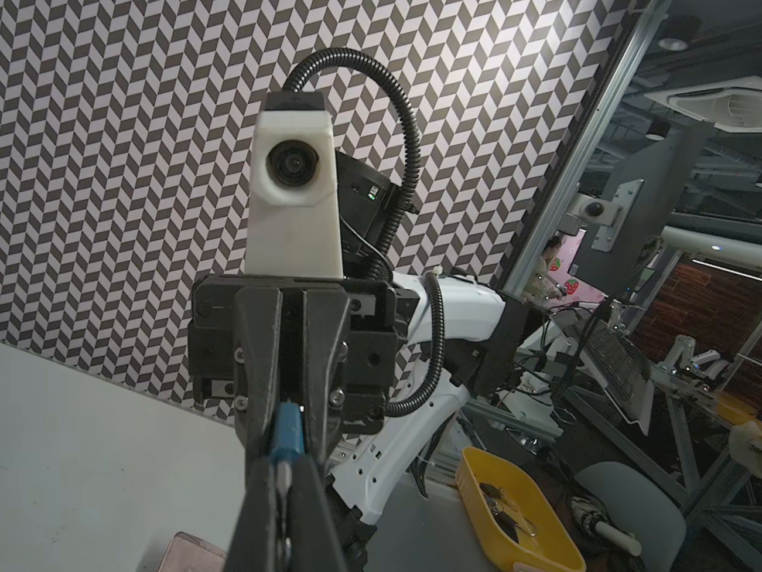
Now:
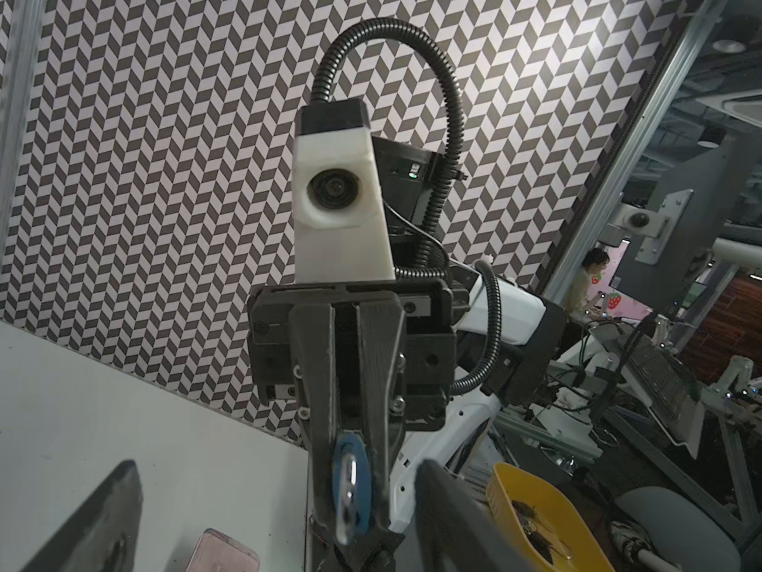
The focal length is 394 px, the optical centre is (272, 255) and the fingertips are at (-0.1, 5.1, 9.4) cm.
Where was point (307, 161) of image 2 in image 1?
[269, 128]
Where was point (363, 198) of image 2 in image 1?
[319, 177]
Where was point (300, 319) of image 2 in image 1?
[246, 300]
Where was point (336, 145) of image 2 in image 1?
[298, 120]
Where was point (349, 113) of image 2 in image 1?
[314, 100]
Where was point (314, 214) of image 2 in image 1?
[272, 189]
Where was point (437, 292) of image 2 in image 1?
[382, 291]
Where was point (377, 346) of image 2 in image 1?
[321, 335]
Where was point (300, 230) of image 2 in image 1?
[255, 206]
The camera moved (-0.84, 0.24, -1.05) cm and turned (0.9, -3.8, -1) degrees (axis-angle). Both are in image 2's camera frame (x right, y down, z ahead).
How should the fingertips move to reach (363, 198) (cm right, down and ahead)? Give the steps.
In image 1: (319, 177)
Lens distortion: small
With the camera's turn undone = (319, 177) rotated by (-0.9, 3.8, 1) degrees = (347, 184)
Disparity in x = 347 - 363 = -16 px
Pixels from centre = 347 - 272 = 75 px
Depth = (focal length * move right - pixels from centre * move ahead) / disparity = (394 * (-0.84) - 75 * (-1.05)) / (-16) = (-330.96 - (-78.75)) / (-16) = -252.21 / (-16) = 15.8 cm
Right of the camera = (x - centre x) * depth / focal length = (363 - 272) * 15.8 / 394 = 3.6 cm
Down from the camera = (y - centre y) * depth / focal length = (198 - 255) * 15.8 / 394 = -2.3 cm
From the fingertips = (right, down, depth) - fingertips = (3.6, -2.3, 15.8) - (-0.1, 5.1, 9.4) = (3.7, -7.4, 6.4) cm
Would the fingertips close on that exact spot? no
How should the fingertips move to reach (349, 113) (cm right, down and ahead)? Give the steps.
In image 1: (314, 100)
Lens distortion: small
With the camera's turn undone = (314, 100) rotated by (-0.9, 3.8, 1) degrees = (343, 107)
Disparity in x = 343 - 349 = -6 px, too small to triangulate
Estimated depth: about 16.2 cm
Right of the camera: about 3.2 cm
Down from the camera: about -5.5 cm
From the fingertips = (right, down, depth) - fingertips = (3.2, -5.5, 16.2) - (-0.1, 5.1, 9.4) = (3.3, -10.6, 6.8) cm
Would the fingertips close on that exact spot? no
